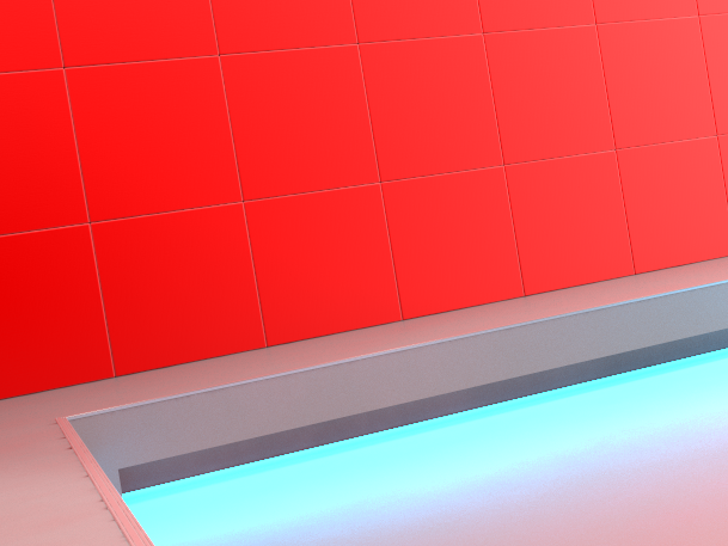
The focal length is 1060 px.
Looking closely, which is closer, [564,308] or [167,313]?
[564,308]

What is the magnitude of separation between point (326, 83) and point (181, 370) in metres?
1.13

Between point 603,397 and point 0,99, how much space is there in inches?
80.9

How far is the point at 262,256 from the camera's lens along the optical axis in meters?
3.63

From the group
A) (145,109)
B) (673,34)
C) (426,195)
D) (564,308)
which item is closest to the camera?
(564,308)

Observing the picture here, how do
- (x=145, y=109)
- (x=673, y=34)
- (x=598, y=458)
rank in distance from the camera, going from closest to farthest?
(x=598, y=458) → (x=145, y=109) → (x=673, y=34)

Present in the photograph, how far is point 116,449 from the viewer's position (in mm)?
2681

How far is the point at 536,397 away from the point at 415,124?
114cm

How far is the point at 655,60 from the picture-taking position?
13.7 feet

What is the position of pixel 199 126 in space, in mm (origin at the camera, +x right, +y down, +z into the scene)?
(-547, -491, 3568)

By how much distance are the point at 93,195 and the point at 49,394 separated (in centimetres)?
65

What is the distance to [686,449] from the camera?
2.29 meters

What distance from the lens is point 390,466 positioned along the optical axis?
8.65ft

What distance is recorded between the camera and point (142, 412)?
270cm

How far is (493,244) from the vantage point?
12.9 ft

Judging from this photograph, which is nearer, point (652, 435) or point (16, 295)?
point (652, 435)

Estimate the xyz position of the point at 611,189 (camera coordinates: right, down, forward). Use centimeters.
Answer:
(97, -33, 409)

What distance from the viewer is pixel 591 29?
408 centimetres

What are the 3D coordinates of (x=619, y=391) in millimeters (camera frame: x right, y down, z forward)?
(756, 350, 3097)

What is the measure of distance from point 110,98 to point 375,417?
135cm

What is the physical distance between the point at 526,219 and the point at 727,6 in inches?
52.1

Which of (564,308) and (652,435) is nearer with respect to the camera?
(652,435)

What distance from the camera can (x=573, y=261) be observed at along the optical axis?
4.03 meters
